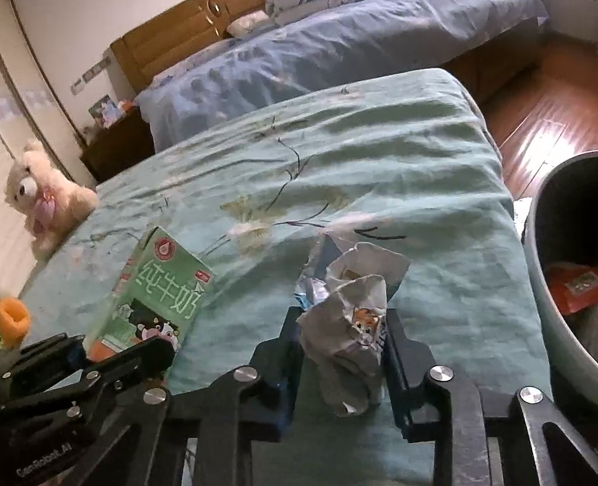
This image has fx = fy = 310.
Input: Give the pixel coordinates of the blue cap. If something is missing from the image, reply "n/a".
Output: n/a
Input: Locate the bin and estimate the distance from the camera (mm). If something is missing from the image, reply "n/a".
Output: (x=562, y=319), 87 mm
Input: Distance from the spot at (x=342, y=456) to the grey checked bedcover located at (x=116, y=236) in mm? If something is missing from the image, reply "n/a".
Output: n/a
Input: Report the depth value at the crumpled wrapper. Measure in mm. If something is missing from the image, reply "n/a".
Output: 94
